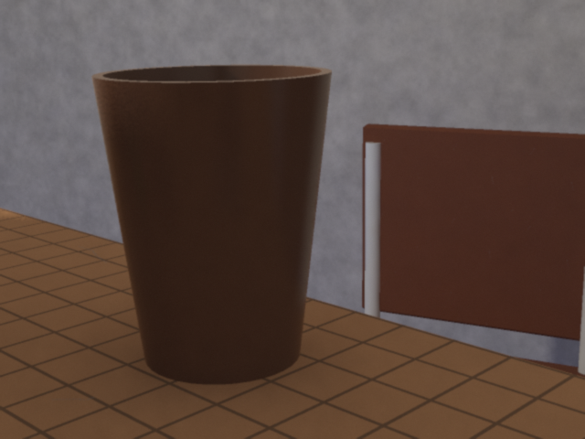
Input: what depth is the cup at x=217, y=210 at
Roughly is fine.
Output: 238 mm.
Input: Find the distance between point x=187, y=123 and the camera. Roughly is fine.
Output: 230 mm.
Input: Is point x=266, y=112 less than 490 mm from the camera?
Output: Yes.
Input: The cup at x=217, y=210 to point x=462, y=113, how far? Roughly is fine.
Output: 2025 mm.
